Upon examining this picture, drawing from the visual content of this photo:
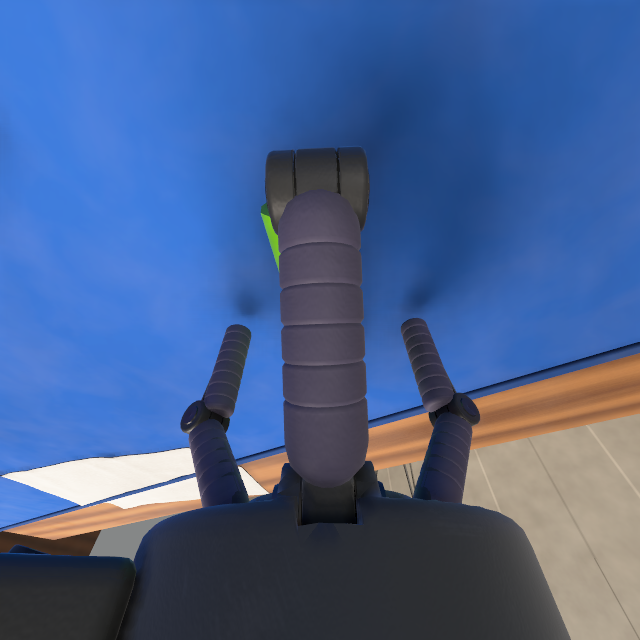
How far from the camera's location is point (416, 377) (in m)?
0.129

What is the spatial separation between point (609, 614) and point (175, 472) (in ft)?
6.212

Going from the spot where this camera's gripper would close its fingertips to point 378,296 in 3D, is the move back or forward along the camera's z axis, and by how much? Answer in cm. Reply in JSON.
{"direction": "forward", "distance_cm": 2.2}

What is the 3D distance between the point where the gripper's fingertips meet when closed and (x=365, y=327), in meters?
0.049

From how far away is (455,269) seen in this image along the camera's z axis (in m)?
0.142

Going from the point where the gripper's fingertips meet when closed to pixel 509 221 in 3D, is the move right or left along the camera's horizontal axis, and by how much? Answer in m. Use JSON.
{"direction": "right", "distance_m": 0.083}

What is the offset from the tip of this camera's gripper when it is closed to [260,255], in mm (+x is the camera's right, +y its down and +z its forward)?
(-31, -18, 6)

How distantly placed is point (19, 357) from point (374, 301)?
244mm

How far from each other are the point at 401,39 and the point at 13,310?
0.770 ft

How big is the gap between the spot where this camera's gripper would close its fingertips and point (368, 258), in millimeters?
29

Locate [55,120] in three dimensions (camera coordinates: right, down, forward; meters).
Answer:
(-0.097, -0.073, 0.102)

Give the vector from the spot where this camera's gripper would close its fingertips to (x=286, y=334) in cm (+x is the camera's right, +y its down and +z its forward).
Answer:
(-0.7, 1.6, -9.0)

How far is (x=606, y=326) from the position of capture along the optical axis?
16.7 cm

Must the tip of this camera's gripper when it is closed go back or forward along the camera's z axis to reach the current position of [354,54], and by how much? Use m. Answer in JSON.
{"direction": "back", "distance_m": 0.043}

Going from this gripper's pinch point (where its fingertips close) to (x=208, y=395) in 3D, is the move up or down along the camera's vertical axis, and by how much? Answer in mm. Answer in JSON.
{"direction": "down", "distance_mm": 47}

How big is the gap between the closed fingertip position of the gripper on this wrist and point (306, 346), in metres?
0.094

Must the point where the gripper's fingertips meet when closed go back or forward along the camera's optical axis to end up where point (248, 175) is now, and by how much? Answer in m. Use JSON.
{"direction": "back", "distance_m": 0.019}

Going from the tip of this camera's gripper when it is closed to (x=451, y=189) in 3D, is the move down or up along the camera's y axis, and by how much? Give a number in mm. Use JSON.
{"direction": "up", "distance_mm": 41}

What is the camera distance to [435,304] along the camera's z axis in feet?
0.515

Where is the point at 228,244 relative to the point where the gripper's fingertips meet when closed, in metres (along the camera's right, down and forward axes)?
(-0.046, -0.023, 0.002)
